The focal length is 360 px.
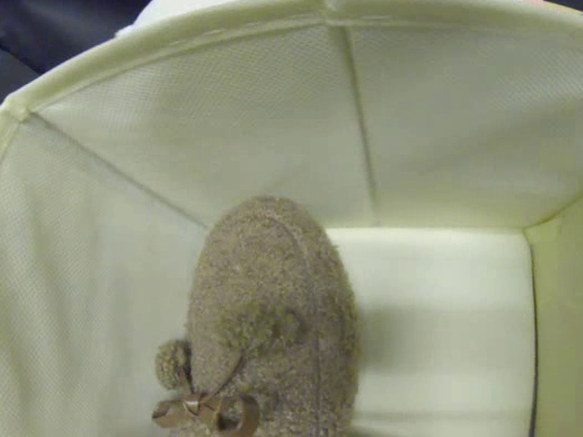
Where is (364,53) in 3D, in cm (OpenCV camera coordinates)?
(1.6, -4.9, 7.9)

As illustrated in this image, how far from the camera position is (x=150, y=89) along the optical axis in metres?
0.094

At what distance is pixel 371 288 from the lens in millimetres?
181

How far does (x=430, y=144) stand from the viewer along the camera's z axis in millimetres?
114

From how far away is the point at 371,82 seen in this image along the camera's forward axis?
90 mm

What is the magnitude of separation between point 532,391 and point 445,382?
0.168 feet

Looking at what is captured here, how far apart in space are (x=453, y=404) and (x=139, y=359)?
0.156 m

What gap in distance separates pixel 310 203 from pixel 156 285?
87 millimetres

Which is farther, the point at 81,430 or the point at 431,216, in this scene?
the point at 431,216

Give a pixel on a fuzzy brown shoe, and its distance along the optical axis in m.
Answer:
(268,352), 0.119 m

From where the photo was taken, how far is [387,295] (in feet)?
0.583

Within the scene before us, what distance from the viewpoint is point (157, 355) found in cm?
15.1

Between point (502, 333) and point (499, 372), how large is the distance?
0.024 m

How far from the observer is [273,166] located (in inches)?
5.44

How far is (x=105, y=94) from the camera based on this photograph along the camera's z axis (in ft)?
0.305

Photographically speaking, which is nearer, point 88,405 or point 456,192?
point 88,405

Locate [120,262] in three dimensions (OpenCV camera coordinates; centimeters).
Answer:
(-7.5, 1.8, 14.3)

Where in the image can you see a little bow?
(207,412)

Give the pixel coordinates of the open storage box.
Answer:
(462,100)

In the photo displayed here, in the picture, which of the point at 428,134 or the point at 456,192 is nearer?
the point at 428,134
